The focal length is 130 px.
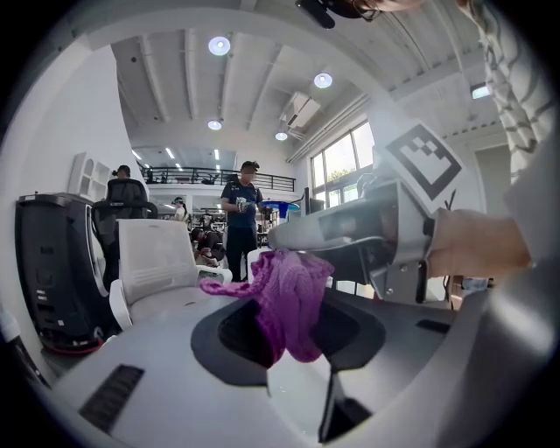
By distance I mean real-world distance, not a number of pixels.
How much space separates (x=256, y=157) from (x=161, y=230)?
6.212 m

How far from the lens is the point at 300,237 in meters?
0.117

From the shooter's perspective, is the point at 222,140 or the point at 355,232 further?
the point at 222,140

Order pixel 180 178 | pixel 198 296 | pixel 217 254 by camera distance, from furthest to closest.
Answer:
pixel 180 178 > pixel 217 254 > pixel 198 296

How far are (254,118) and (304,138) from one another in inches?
95.44

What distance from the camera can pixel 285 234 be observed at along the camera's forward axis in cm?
12.6

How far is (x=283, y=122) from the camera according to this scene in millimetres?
5061

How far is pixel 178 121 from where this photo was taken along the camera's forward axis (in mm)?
4076

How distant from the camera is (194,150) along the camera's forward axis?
5.151 meters

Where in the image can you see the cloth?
[293,297]

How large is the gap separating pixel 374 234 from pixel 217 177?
6.520m

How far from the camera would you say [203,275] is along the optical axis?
30.69 inches

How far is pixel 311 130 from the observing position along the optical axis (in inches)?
200.00

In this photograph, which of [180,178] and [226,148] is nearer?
[180,178]

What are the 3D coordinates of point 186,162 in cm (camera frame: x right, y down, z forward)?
(-485.8, -313.4, 557.2)

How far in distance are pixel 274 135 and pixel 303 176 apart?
257.2 cm

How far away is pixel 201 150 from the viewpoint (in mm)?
5216

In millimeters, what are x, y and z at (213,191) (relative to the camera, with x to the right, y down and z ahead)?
(-2838, -1353, 5104)
